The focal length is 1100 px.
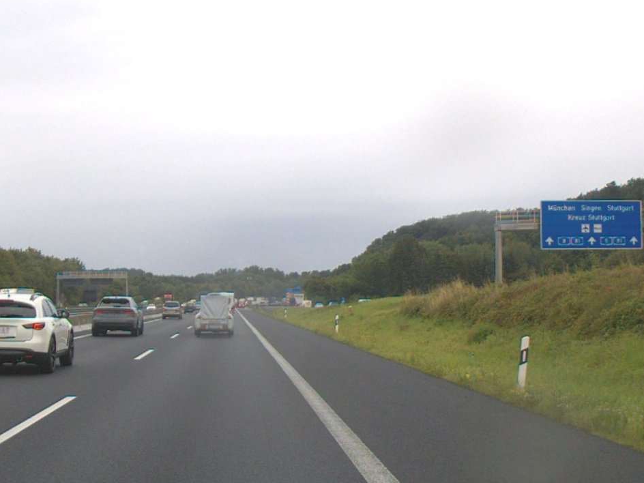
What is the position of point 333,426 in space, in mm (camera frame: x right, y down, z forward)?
(145, 2228, 13908)

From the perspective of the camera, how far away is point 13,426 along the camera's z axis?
1318 cm

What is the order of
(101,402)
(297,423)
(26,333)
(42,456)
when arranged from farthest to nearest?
(26,333), (101,402), (297,423), (42,456)

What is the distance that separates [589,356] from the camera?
82.5ft

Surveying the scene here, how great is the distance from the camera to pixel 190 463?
1035 cm

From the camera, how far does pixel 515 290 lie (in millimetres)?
41349

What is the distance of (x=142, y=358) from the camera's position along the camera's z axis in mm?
30082

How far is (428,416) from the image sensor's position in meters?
15.4

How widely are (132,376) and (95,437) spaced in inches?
417

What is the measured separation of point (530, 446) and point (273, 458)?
3.03 meters

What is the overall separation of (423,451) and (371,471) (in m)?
1.68

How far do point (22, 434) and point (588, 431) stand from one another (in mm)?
7096

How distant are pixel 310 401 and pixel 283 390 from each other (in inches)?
90.4

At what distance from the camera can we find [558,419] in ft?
51.5

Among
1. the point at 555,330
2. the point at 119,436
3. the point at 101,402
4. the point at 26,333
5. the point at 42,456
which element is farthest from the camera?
the point at 555,330

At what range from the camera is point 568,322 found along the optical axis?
31.2 meters

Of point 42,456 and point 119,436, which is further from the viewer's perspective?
point 119,436

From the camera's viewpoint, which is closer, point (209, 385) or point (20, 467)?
point (20, 467)

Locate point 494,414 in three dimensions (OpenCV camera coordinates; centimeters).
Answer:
(248, 236, 1590)

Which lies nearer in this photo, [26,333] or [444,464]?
[444,464]

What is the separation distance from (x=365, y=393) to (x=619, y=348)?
299 inches

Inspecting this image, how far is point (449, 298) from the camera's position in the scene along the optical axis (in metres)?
49.8

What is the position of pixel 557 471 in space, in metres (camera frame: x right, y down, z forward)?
(2.18, 2.04, 10.30)
